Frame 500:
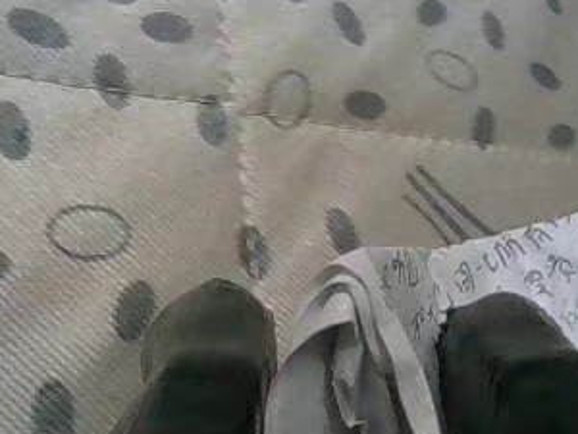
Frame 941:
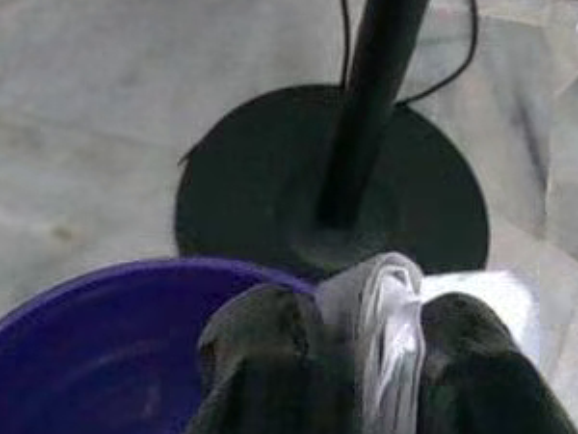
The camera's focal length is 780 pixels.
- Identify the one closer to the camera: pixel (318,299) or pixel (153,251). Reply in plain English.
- Pretty sure it's pixel (318,299).
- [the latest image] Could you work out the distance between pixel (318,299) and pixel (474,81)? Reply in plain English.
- Roughly 782 mm.
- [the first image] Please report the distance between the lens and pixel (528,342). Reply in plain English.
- Roughly 79 mm from the viewpoint.
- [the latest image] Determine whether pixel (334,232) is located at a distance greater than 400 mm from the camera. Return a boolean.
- True
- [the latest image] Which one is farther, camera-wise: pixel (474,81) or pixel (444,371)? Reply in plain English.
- Pixel (474,81) is further.
